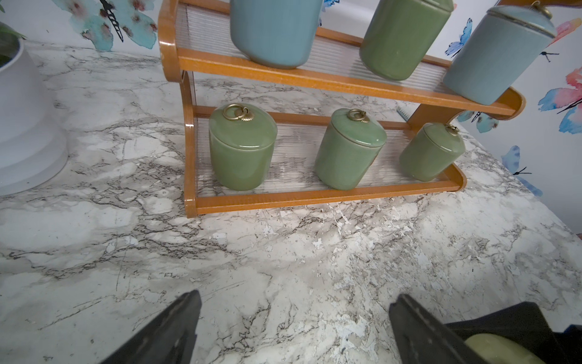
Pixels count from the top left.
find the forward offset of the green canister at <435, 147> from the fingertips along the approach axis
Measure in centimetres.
25.8 cm
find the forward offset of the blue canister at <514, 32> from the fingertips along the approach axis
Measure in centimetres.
22.8 cm
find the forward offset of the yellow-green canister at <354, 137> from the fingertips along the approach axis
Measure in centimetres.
18.8 cm
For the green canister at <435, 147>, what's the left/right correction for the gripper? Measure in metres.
0.229 m to the right
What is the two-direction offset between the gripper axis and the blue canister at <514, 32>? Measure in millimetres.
259 mm to the right and 130 mm up
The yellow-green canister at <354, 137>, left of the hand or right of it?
right
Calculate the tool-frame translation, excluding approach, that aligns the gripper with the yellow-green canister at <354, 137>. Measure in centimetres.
7.5 cm to the right and 2.3 cm up
